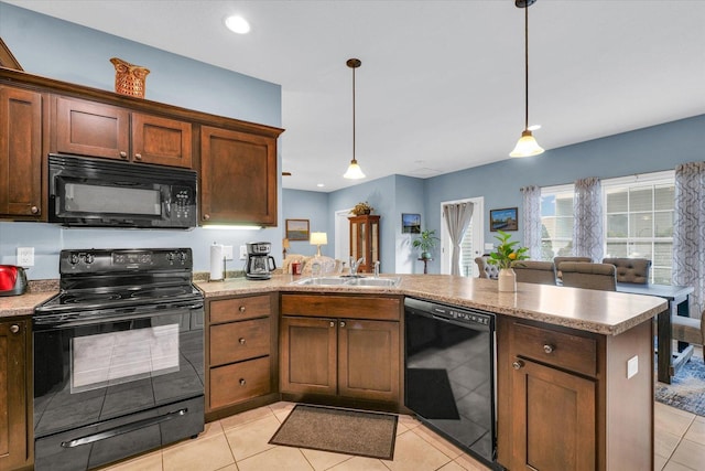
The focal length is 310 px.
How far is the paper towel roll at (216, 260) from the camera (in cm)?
254.3
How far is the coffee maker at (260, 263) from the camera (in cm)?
267.6
